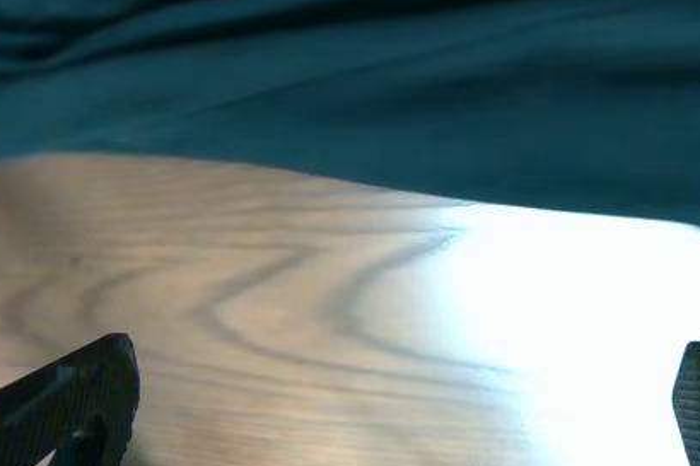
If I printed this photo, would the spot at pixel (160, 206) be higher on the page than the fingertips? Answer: yes
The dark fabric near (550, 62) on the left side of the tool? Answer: no
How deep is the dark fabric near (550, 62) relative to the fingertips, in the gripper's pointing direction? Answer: 14.1 centimeters
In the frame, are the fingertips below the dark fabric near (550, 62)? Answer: yes
